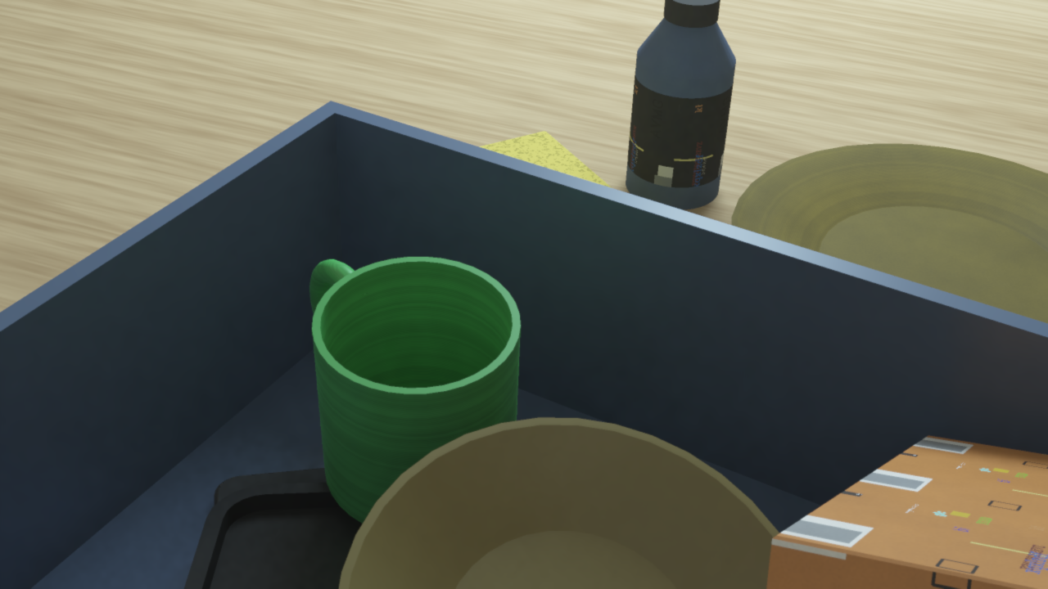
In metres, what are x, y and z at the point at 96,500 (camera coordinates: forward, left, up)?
(0.548, 0.173, -0.083)

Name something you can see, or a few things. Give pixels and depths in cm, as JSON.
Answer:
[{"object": "bottle", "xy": [680, 107], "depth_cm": 74.6}]

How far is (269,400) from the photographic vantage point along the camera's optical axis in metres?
0.628

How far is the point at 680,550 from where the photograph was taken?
0.458 meters

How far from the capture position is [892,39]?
0.989 m

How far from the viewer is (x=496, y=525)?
45.4cm

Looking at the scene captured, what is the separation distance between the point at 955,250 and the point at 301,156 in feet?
1.217

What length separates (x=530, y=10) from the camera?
39.82 inches

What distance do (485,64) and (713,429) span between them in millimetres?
419

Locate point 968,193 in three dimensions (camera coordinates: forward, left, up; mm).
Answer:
(792, -260, 59)

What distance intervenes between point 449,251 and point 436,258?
0.084 m

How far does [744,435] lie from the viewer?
23.01 inches

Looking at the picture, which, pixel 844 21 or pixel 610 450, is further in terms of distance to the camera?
pixel 844 21

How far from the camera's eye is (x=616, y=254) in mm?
571

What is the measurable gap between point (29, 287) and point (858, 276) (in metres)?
0.424

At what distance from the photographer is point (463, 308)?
1.788ft

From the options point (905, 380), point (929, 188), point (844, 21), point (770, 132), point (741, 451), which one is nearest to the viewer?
point (905, 380)

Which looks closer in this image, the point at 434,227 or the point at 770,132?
the point at 434,227
